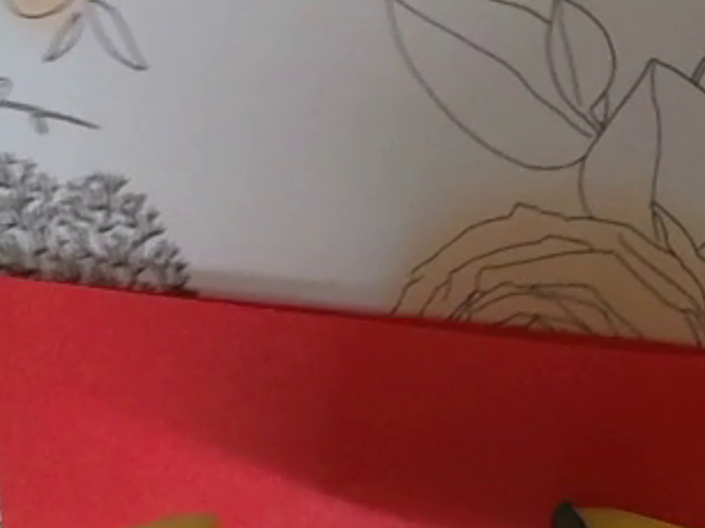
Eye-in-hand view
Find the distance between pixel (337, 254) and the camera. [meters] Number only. 0.101
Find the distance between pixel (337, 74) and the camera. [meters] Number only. 0.096
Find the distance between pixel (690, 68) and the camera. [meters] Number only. 0.082
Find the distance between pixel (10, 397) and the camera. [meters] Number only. 0.126
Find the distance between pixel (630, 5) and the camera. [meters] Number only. 0.083
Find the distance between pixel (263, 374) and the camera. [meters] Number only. 0.108
